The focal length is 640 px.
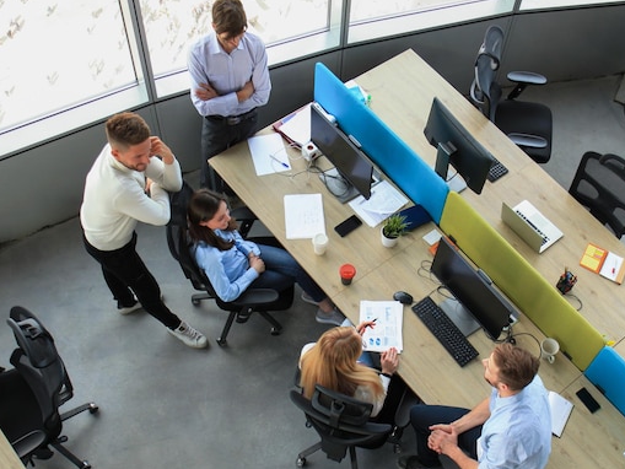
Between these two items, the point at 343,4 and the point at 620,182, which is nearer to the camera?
the point at 620,182

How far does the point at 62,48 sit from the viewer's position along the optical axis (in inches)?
166

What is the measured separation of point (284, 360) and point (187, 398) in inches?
25.7

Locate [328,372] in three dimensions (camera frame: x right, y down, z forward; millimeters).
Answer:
(75, 643, 2994)

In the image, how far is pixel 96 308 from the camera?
4.41m

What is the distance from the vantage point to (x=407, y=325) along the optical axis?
3.52 meters

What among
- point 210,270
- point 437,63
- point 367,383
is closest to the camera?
point 367,383

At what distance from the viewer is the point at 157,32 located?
4.39m

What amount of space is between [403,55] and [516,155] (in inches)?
45.6

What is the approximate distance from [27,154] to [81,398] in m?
1.62

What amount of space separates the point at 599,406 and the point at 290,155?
236cm

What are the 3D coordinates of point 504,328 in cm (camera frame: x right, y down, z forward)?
(102, 50, 339)

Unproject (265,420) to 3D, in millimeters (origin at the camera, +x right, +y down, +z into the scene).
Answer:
(-286, 1142, 3960)

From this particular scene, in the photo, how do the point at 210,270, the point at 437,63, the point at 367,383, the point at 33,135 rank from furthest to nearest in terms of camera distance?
the point at 437,63 > the point at 33,135 > the point at 210,270 > the point at 367,383

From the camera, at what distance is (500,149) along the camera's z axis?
14.0 ft

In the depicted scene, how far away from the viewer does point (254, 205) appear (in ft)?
13.1

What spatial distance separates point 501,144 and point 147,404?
284 centimetres

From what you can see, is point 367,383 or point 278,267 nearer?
point 367,383

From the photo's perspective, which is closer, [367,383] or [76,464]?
[367,383]

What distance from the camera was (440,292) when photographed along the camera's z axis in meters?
3.63

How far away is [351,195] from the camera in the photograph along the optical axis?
13.2 feet

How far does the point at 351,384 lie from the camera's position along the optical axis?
305 cm

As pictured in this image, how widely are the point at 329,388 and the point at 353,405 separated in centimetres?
14
